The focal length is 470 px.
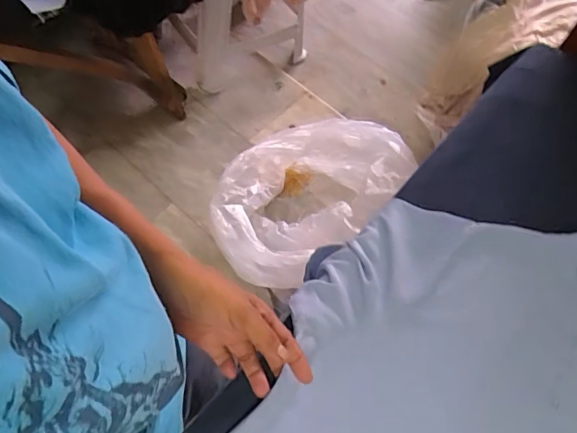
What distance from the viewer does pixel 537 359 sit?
1.380 feet

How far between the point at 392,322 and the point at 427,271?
2.37 inches

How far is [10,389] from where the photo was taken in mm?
179

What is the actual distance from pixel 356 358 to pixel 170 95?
1.31m

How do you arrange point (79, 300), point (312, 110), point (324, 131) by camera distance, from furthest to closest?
point (312, 110), point (324, 131), point (79, 300)

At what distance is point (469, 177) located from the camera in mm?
520

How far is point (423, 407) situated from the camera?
1.345 ft

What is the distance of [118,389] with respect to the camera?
0.24m

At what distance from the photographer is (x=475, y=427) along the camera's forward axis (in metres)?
0.40

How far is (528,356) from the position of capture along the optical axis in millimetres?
422

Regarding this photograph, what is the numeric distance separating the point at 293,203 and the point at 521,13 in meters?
0.75

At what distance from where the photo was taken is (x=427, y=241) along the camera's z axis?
0.46m

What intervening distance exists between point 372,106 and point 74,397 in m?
1.54

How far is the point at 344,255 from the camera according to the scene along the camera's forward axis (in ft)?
1.55

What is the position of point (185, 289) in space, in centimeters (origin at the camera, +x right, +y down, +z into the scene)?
(-7.5, 5.3, 35.4)

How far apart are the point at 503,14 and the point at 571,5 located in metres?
0.15

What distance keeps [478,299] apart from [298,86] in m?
1.32

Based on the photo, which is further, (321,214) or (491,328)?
(321,214)

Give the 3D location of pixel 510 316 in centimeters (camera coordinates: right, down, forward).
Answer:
(20.8, 9.3, 43.7)

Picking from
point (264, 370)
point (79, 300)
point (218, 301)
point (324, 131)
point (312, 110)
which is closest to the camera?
point (79, 300)

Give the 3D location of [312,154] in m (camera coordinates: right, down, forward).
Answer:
(0.069, -0.180, 1.357)

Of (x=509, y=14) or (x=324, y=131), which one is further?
(x=324, y=131)

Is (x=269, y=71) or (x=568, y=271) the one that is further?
(x=269, y=71)
